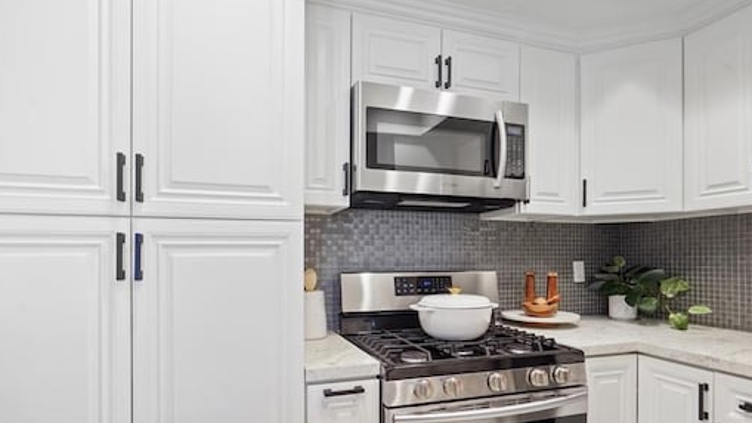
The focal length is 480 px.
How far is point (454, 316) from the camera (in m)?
1.86
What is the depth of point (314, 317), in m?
1.90
